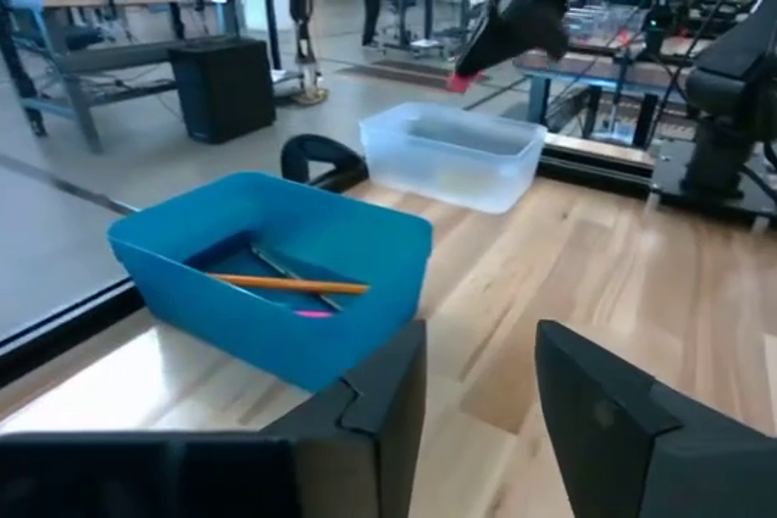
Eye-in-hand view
Horizontal alignment with the teal bin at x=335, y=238 requires moving which way, left or right?
1) right 2) left
2) left
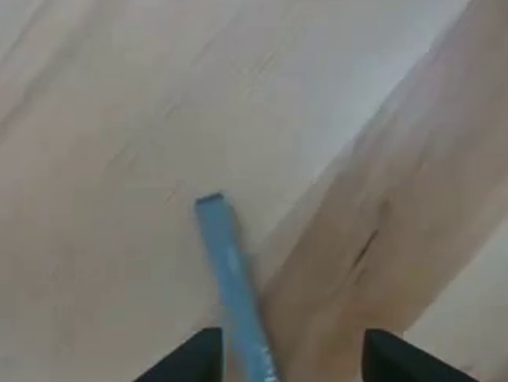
Horizontal alignment with the grey-blue stick requires moving which way, left or right?
1) left 2) right
1) left
